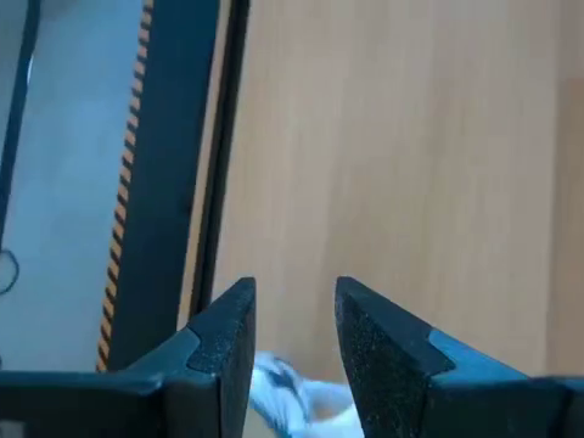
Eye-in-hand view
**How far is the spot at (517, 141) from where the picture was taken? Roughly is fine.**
24 centimetres.

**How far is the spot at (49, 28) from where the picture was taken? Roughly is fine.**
146 centimetres.

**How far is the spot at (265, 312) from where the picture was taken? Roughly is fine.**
26 centimetres.

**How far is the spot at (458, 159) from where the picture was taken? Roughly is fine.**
25 centimetres.

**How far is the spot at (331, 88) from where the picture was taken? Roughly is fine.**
27 centimetres.

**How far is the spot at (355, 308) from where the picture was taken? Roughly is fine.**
9 centimetres.

